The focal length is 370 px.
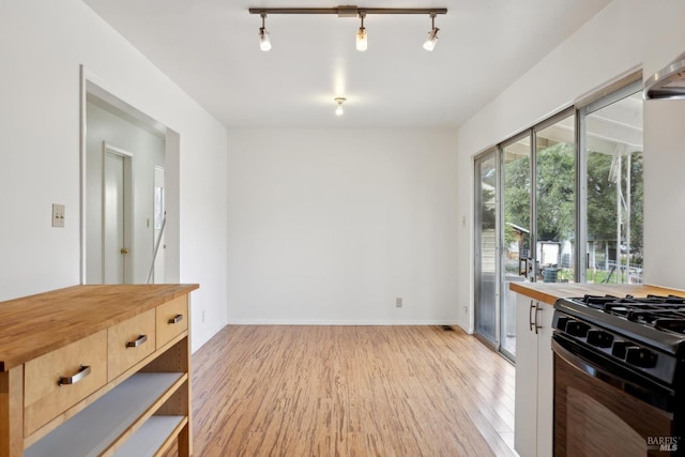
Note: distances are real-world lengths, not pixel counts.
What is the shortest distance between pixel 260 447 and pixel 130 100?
2464 millimetres

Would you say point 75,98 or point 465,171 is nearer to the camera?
point 75,98

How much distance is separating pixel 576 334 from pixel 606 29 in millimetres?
1868

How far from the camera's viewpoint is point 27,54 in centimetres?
173

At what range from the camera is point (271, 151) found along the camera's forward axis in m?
4.85

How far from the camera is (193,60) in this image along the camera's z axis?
283 centimetres

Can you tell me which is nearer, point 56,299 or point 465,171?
point 56,299

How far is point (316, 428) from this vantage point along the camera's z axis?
91.0 inches

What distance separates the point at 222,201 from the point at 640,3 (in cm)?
422

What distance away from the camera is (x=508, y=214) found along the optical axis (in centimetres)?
364

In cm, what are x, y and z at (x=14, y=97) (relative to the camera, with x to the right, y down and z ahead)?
(-149, -59, 166)

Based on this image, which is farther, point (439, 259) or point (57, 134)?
point (439, 259)

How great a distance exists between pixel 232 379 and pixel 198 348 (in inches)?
39.3

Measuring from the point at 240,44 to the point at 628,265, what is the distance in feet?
9.34

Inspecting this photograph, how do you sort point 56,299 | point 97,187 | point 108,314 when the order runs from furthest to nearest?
point 97,187 > point 56,299 > point 108,314

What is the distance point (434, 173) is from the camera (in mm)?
4832

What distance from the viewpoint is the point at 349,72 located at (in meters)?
3.06

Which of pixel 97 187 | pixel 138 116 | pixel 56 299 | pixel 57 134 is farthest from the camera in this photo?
pixel 97 187

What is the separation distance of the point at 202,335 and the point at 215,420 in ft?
5.72

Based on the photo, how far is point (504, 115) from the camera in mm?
3457

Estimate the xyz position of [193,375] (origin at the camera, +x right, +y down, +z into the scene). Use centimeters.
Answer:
(-129, 126, 315)

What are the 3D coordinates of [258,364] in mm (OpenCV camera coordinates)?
(-781, 1264, 3406)

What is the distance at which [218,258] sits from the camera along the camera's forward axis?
454 centimetres
